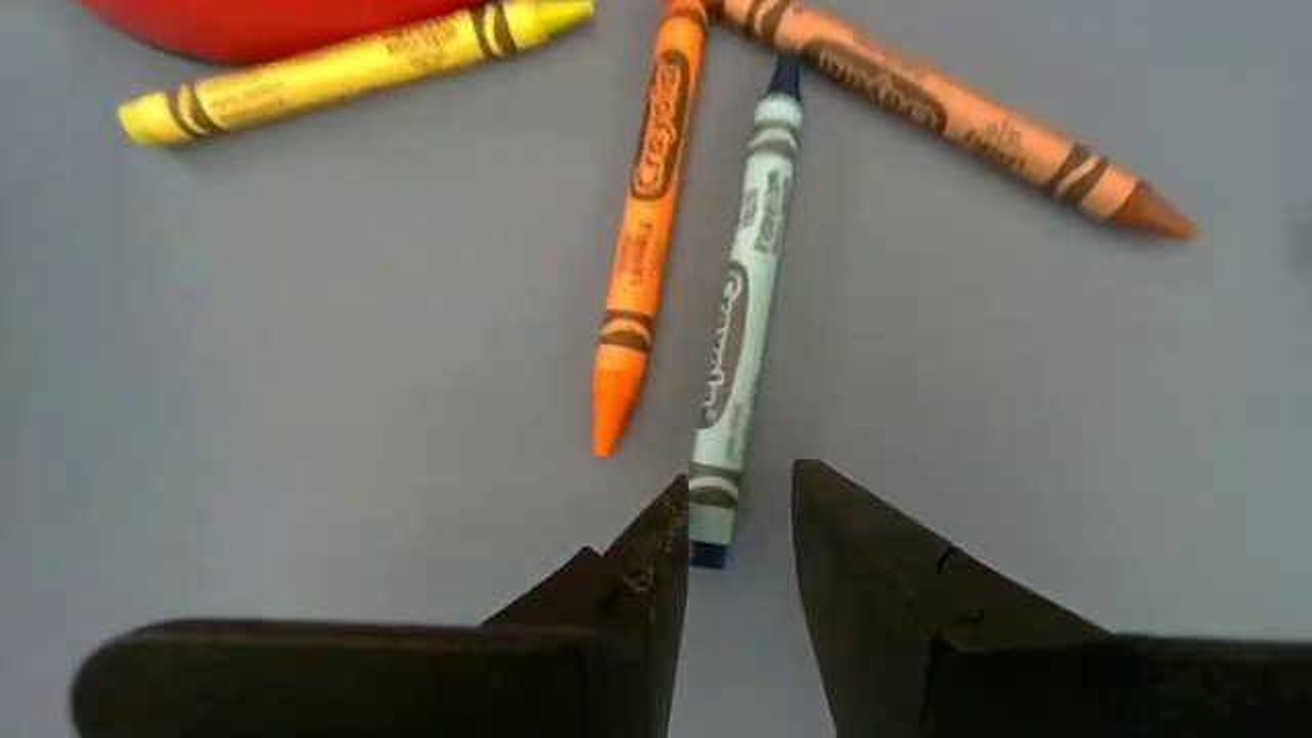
**How big is the blue-grey crayon seen at [743, 308] along its longest side? Give it in mm. Answer in JSON.**
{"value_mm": 91}

**How far back from the lens is the blue-grey crayon seen at [743, 308]? Give it in mm. Answer in JSON.**
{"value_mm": 113}

**Estimate the real-world distance between the orange crayon seen at [640, 244] and the blue-grey crayon seen at [743, 308]. Give it in mm. Answer in JSON.**
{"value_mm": 21}

